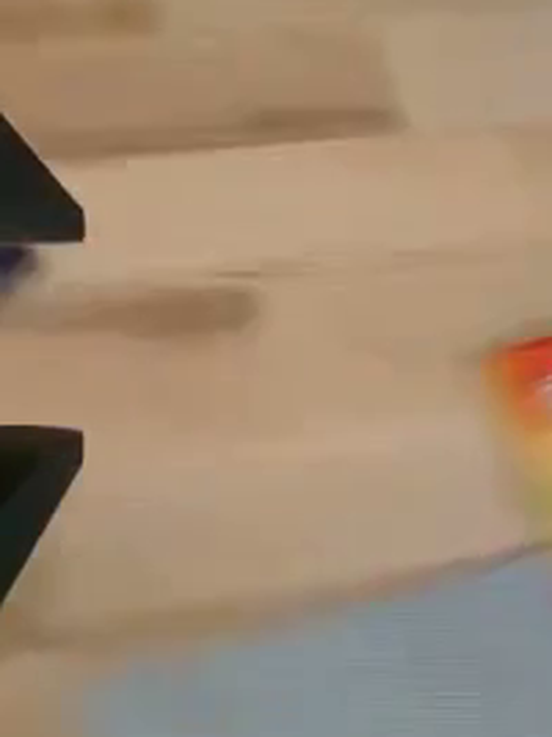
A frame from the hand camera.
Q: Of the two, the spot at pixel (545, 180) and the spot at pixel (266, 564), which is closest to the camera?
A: the spot at pixel (266, 564)
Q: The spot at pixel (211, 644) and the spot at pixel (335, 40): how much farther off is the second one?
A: 0.060 meters
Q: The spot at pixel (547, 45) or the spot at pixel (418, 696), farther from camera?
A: the spot at pixel (547, 45)
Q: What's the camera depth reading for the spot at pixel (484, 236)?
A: 0.269 meters
